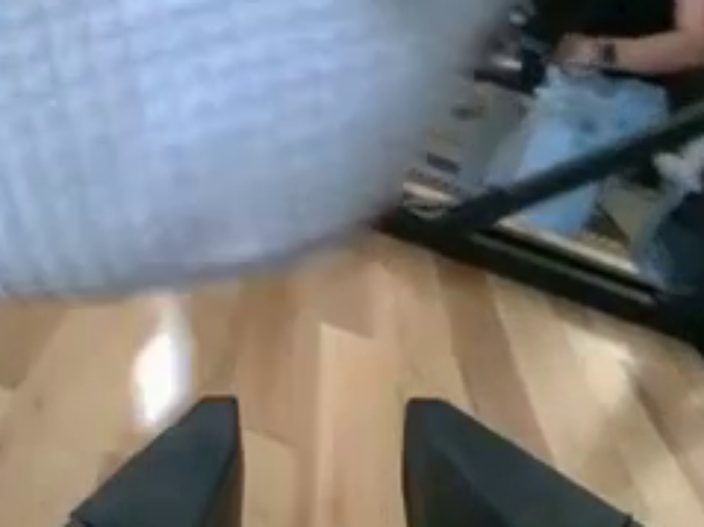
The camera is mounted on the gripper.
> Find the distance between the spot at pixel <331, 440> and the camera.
0.452 meters
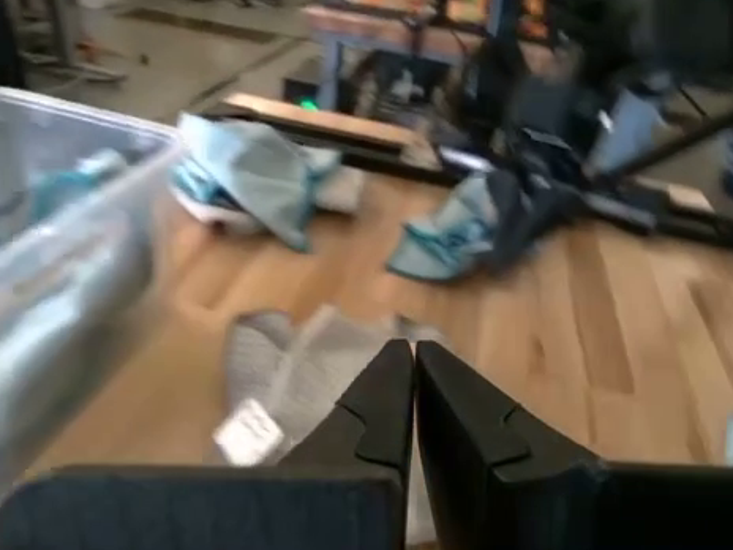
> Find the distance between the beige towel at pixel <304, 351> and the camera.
0.365 meters
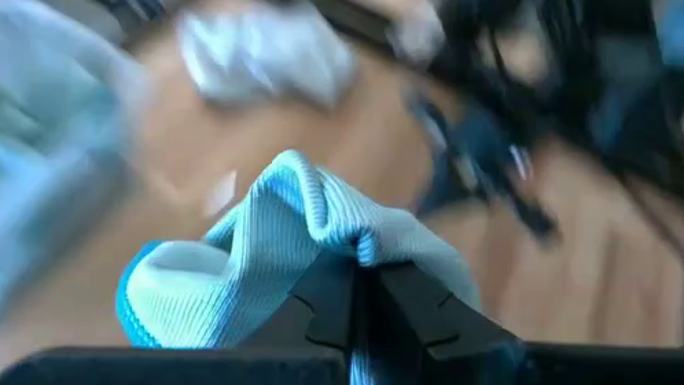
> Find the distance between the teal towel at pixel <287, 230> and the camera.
0.108 meters
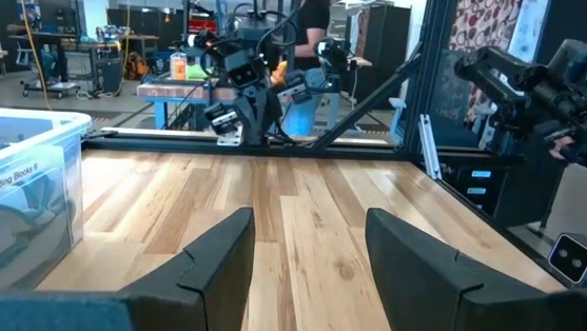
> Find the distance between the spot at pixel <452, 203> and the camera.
0.591 meters
